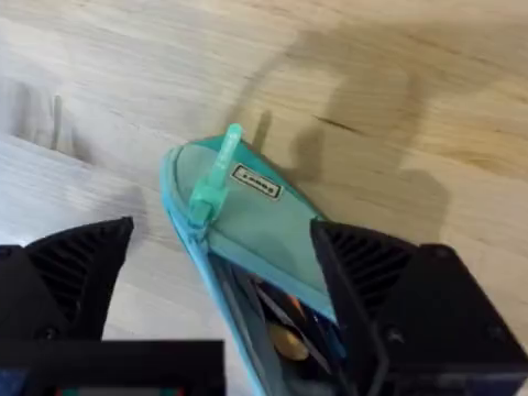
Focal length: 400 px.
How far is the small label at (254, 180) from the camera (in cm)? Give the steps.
True span ~ 3.3 cm
Opposite edges: (234, 170), (279, 193)
Span in pixels = sqrt((279 - 234)**2 + (193 - 170)**2) = 51 px
Distance from the camera = focal length * true span / span in pixels = 400 * 3.3 / 51 = 25.9 cm
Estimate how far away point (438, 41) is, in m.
0.254
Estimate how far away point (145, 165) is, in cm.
32.1
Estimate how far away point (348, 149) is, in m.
0.282
